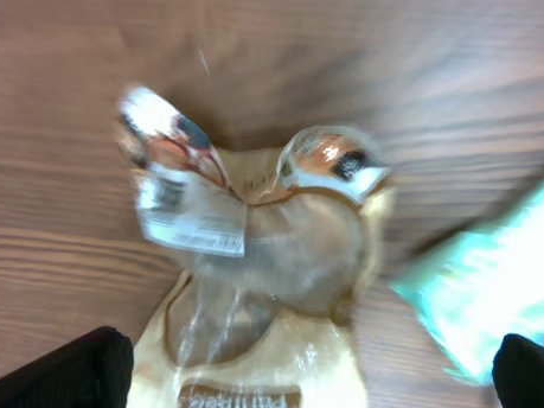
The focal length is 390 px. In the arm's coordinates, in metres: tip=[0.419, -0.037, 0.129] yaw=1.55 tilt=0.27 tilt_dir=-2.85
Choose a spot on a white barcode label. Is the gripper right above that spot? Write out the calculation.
White barcode label: pixel (191, 212)
Going straight down, the gripper lands at: (325, 237)
Offset right in the image ≈ -0.060 m
Offset up in the image ≈ 0.018 m
Image right, in the arm's axes = (cos(yaw), sin(yaw)) = (cos(1.55), sin(1.55)) = (0.021, 1.000)
Image up, in the arm's axes = (-sin(yaw), cos(yaw)) = (-1.000, 0.021)
Move = offset right * image right + offset up * image up = -0.060 * (0.021, 1.000) + 0.018 * (-1.000, 0.021) = (-0.019, -0.060) m
Target = tip + move = (0.419, -0.037) + (-0.019, -0.060) = (0.400, -0.097) m
Distance to move = sqrt((-0.019)^2 + (-0.060)^2) = 0.063 m
Lined up (within 0.02 m)? 0.063 >= 0.02, so no
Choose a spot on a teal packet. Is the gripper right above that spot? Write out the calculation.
Teal packet: pixel (533, 276)
Going straight down, the gripper lands at: (325, 237)
Offset right in the image ≈ 0.108 m
Offset up in the image ≈ -0.018 m
Image right, in the arm's axes = (cos(yaw), sin(yaw)) = (cos(1.55), sin(1.55)) = (0.021, 1.000)
Image up, in the arm's axes = (-sin(yaw), cos(yaw)) = (-1.000, 0.021)
Move = offset right * image right + offset up * image up = 0.108 * (0.021, 1.000) + (-0.018) * (-1.000, 0.021) = (0.020, 0.108) m
Target = tip + move = (0.419, -0.037) + (0.020, 0.108) = (0.439, 0.071) m
Distance to move = sqrt(0.020^2 + 0.108^2) = 0.110 m
Lined up (within 0.02 m)? 0.110 >= 0.02, so no
